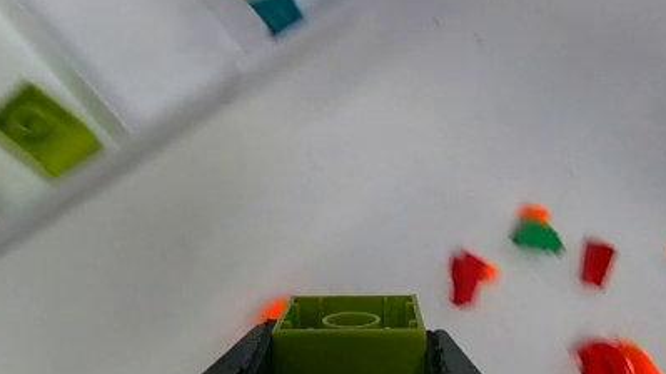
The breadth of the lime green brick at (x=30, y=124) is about 4.7 cm.
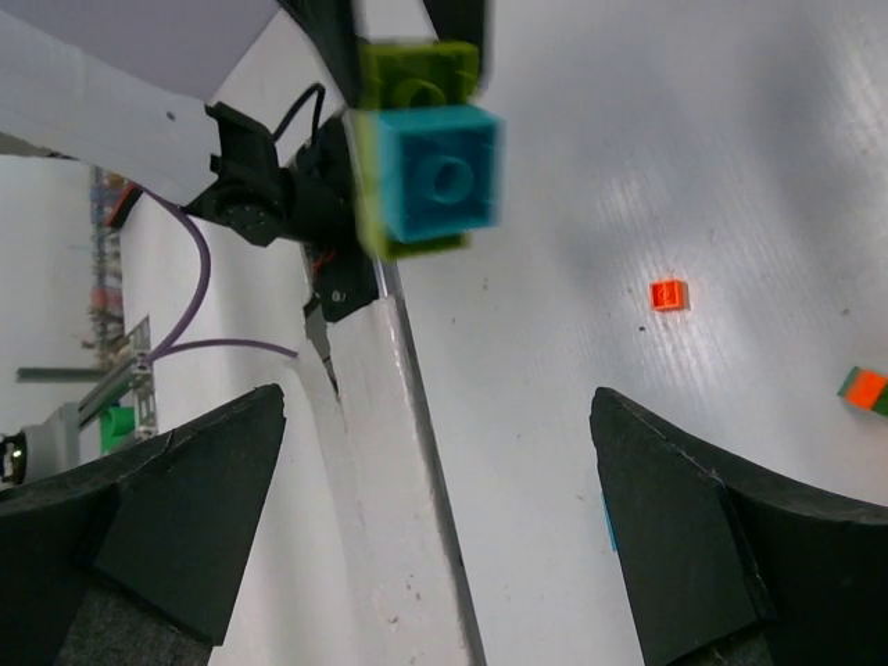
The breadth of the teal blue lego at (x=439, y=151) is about 3.4 cm.
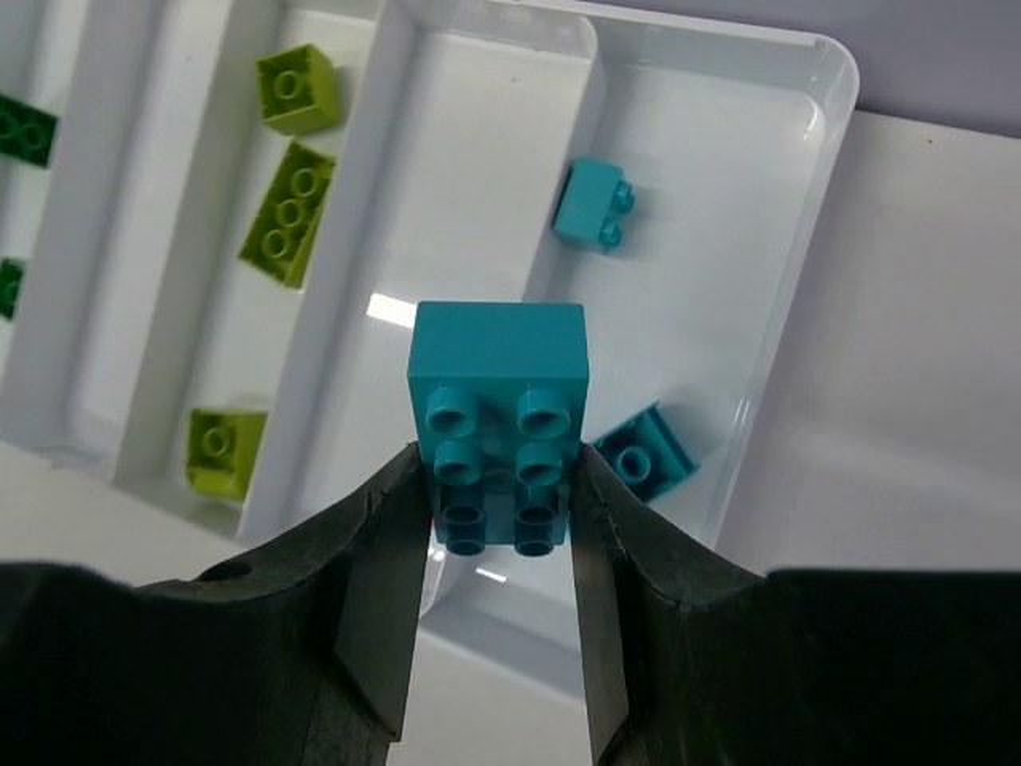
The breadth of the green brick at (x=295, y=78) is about 3.6 cm.
